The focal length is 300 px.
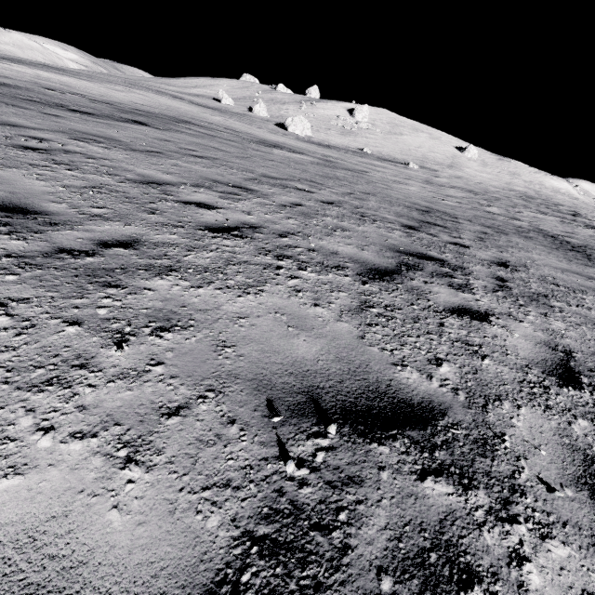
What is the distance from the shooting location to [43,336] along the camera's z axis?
5.72 ft

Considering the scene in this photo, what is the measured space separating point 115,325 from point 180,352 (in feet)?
1.59

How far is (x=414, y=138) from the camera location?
6091cm

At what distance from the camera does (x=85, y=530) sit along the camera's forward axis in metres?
1.06

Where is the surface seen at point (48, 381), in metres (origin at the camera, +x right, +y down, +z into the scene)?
(-1.26, 0.43, 1.51)

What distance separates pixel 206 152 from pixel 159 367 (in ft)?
31.3

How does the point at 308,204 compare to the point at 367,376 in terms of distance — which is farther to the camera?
the point at 308,204

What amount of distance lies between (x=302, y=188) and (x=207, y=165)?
257 cm

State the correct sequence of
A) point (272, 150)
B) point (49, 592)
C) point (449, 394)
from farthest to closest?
point (272, 150)
point (449, 394)
point (49, 592)

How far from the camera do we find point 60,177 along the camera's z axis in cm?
426

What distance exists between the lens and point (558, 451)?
1937 mm

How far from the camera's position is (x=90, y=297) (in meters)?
2.12

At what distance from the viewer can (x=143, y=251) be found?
293 centimetres

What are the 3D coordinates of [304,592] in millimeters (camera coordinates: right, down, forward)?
(25, 1045, 1053)

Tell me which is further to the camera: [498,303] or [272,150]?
[272,150]

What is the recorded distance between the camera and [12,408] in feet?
4.46

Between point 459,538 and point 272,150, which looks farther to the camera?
point 272,150

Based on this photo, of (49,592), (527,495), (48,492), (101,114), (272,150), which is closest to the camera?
(49,592)

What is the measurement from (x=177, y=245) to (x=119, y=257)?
633 millimetres

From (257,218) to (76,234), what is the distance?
2544mm

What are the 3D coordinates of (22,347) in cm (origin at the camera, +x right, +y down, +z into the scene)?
(-153, 28, 165)

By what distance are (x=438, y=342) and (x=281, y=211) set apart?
3.78 meters

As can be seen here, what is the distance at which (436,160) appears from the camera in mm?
52938
